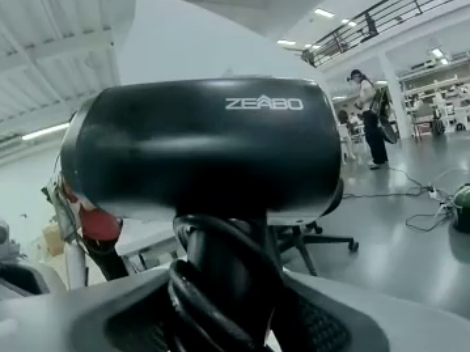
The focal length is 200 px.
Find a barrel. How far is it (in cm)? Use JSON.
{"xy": [203, 149], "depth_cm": 8.3}
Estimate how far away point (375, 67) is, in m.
3.887
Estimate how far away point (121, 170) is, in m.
0.087
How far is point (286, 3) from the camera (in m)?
4.400
